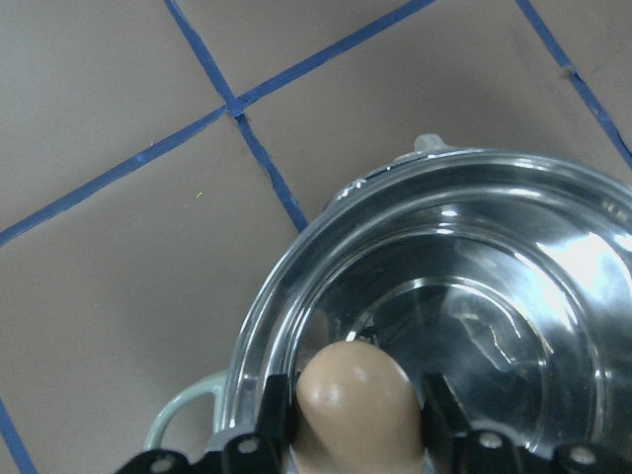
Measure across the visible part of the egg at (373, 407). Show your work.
Physical span ≈ 3.8 cm
Edge pixels: (297, 407), (419, 407)
Span in the image = 419 − 297 = 122 px
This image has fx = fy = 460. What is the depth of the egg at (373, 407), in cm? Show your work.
Distance = focal length × physical span ÷ span in the image = 460 × 3.8 ÷ 122 = 14.3 cm
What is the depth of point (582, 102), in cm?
34.7
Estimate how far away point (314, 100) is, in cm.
33.9
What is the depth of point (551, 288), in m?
0.249
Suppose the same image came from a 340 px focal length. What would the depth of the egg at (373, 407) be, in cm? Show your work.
Distance = focal length × physical span ÷ span in the image = 340 × 3.8 ÷ 122 = 10.6 cm
